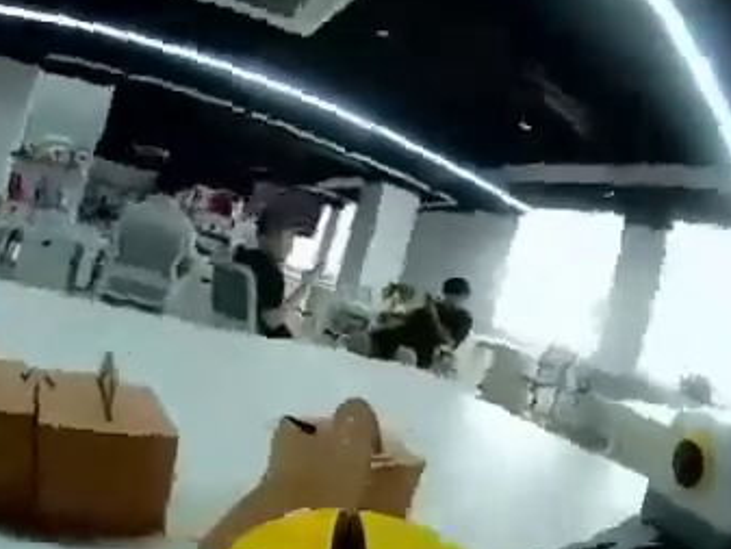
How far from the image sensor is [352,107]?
4.214 m

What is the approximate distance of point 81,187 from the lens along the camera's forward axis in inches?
128.87

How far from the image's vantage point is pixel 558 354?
439.4 centimetres

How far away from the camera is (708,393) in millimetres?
2288

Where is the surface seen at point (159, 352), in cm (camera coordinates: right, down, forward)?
(-35.7, 13.4, 73.1)

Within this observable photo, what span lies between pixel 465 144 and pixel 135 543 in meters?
4.755

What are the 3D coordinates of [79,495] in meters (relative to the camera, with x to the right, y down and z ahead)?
(-0.184, 0.142, 0.229)

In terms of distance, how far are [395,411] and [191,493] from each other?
1.753ft

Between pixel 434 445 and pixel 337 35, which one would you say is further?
pixel 337 35

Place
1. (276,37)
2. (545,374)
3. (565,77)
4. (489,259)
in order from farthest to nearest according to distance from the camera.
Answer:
1. (489,259)
2. (545,374)
3. (276,37)
4. (565,77)

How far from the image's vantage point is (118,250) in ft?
8.075

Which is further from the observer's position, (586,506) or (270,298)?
(270,298)

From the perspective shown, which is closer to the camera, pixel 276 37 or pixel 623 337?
pixel 276 37

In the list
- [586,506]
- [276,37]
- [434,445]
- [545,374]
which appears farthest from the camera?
[545,374]

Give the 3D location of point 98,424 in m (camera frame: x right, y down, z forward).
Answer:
(-0.166, 0.092, 0.240)

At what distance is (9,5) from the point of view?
2438 millimetres

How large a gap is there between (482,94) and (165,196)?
2.499m

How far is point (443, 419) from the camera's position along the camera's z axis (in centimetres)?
85.4

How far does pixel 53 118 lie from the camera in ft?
10.280

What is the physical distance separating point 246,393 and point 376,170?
202.60 inches

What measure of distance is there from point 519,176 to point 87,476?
4980mm

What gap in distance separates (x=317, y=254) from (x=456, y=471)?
5018 millimetres

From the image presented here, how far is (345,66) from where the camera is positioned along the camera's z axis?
11.423ft
